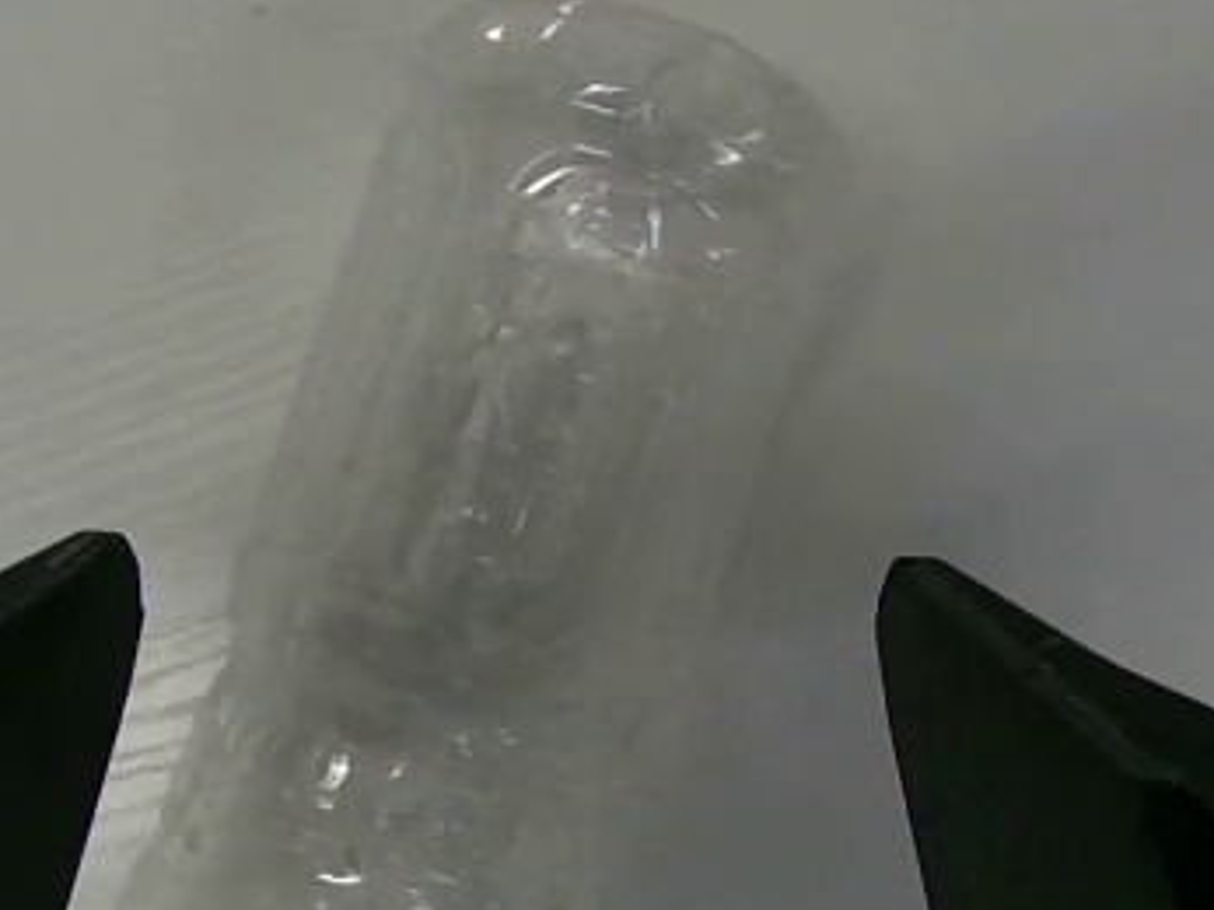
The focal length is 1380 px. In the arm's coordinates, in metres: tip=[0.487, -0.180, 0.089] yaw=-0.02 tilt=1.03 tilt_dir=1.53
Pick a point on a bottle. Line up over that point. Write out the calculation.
Bottle: at (561, 344)
Going straight down, the gripper lands at: (503, 597)
Offset right in the image ≈ 0.009 m
Offset up in the image ≈ 0.040 m
Image right, in the arm's axes = (cos(yaw), sin(yaw)) = (cos(-0.02), sin(-0.02)) = (1.000, -0.020)
Image up, in the arm's axes = (-sin(yaw), cos(yaw)) = (0.020, 1.000)
Move = offset right × image right + offset up × image up = 0.009 × (1.000, -0.020) + 0.040 × (0.020, 1.000) = (0.010, 0.040) m
Target = tip + move = (0.487, -0.180) + (0.010, 0.040) = (0.497, -0.140) m
Length of the move = √(0.010² + 0.040²) = 0.041 m
Lined up before moving (within 0.02 m)? 0.041 ≥ 0.02, so no
